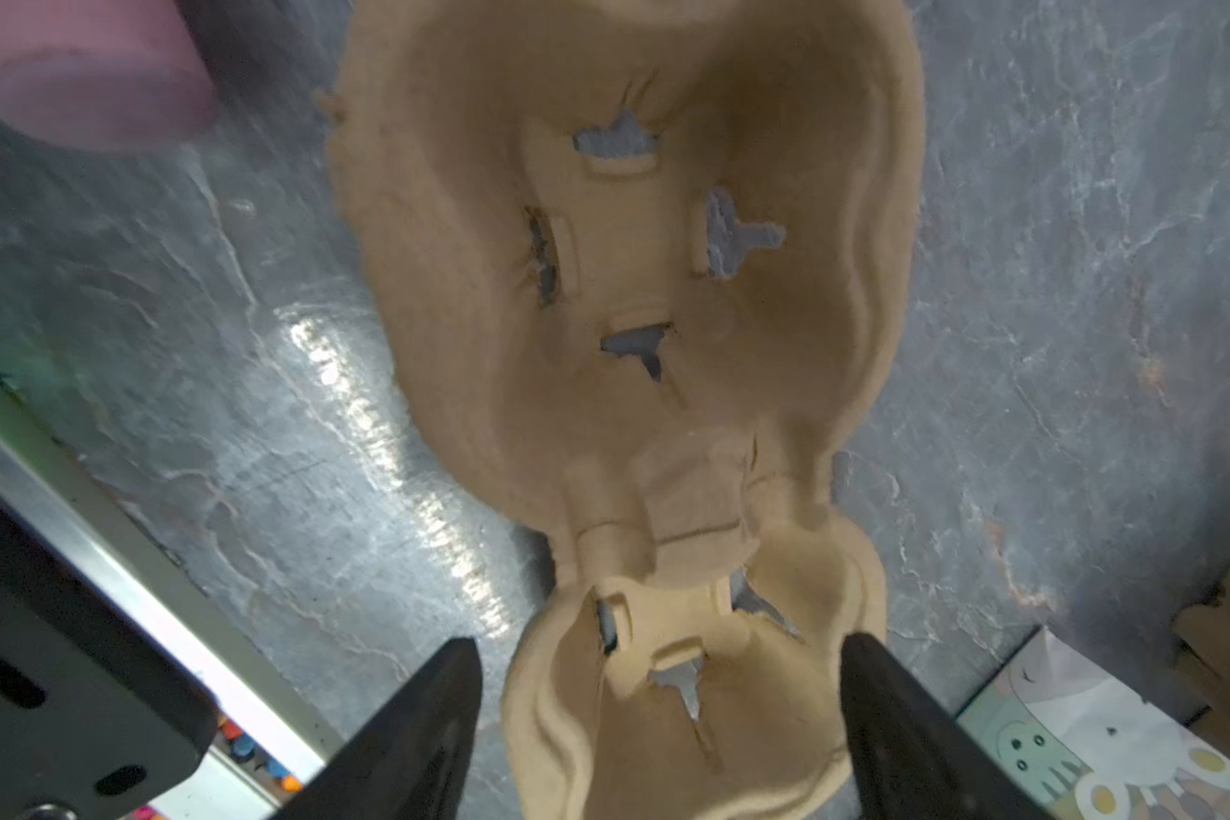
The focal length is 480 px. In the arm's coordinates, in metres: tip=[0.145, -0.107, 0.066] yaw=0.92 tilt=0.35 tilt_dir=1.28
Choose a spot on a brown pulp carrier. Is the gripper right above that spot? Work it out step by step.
Brown pulp carrier: at (623, 302)
Going straight down, the gripper lands at: (580, 500)
Gap right in the picture ≈ 0.015 m
Gap up in the picture ≈ 0.057 m
Picture right, in the arm's axes = (cos(yaw), sin(yaw)) = (cos(0.92), sin(0.92)) = (0.606, 0.796)
Picture up, in the arm's axes = (-sin(yaw), cos(yaw)) = (-0.796, 0.606)
Move = gap right × picture right + gap up × picture up = 0.015 × (0.606, 0.796) + 0.057 × (-0.796, 0.606) = (-0.036, 0.046) m
Goal = tip + move = (0.145, -0.107) + (-0.036, 0.046) = (0.109, -0.061) m
Distance to move = √((-0.036)² + 0.046²) = 0.058 m
Lined up (within 0.02 m)? 0.058 ≥ 0.02, so no
